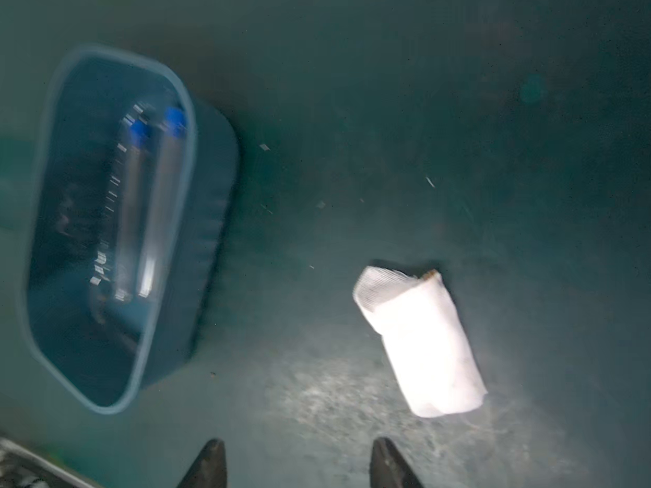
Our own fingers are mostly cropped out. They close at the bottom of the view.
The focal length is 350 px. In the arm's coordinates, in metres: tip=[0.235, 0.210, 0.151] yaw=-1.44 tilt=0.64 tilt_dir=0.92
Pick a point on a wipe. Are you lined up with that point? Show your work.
Wipe: pixel (419, 341)
Going straight down, the gripper lands at: (405, 346)
Error right in the image ≈ 0.009 m
Error up in the image ≈ 0.004 m
Image right, in the arm's axes = (cos(yaw), sin(yaw)) = (cos(-1.44), sin(-1.44)) = (0.130, -0.991)
Image up, in the arm's axes = (-sin(yaw), cos(yaw)) = (0.991, 0.130)
Move = error right × image right + error up × image up = 0.009 × (0.130, -0.991) + 0.004 × (0.991, 0.130) = (0.005, -0.008) m
New position = tip + move = (0.235, 0.210) + (0.005, -0.008) = (0.240, 0.202) m
Distance to move = √(0.005² + (-0.008)²) = 0.009 m
Lined up (within 0.02 m)? 0.009 < 0.02, so yes
